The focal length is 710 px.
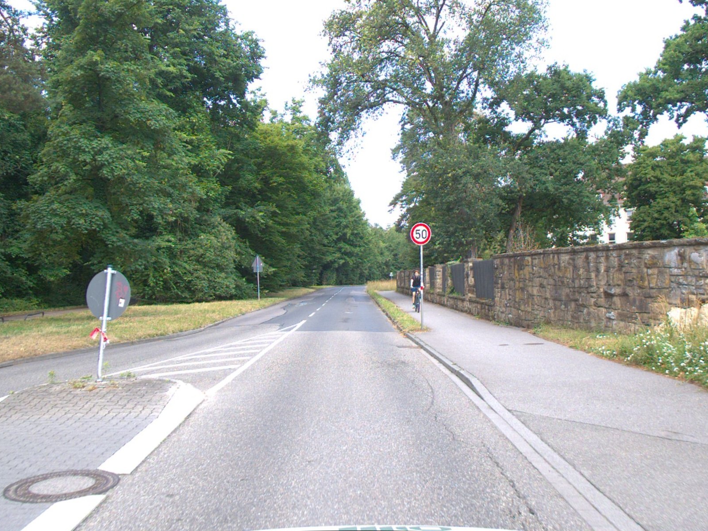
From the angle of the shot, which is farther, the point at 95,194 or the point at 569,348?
the point at 95,194

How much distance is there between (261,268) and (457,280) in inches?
705

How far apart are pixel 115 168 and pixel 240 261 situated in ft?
83.7

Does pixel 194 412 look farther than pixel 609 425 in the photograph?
Yes

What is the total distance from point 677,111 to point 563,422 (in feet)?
189

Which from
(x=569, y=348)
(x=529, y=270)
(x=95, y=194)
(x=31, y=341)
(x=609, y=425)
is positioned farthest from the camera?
(x=95, y=194)

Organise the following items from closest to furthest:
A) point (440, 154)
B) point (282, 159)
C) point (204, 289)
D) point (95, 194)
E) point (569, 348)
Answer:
1. point (569, 348)
2. point (95, 194)
3. point (204, 289)
4. point (440, 154)
5. point (282, 159)

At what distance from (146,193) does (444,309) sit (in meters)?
12.8

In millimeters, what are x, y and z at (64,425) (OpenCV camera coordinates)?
(-2807, 1479, 6945)

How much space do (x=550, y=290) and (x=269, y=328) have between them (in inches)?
338

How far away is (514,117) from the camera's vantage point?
56.2m

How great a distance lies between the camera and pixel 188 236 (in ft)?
138

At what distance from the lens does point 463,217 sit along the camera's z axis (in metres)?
47.4

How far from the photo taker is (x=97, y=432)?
21.8 ft

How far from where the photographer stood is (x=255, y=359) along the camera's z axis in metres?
12.7

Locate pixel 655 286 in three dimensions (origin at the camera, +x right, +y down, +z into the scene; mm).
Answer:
(6106, 402, 14452)

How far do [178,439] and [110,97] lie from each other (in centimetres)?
2209

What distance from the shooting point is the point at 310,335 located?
60.0ft

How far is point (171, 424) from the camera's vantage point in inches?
275

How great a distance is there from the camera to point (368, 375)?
34.3ft

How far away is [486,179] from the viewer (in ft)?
146

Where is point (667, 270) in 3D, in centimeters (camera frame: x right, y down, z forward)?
(623, 9, 1419)
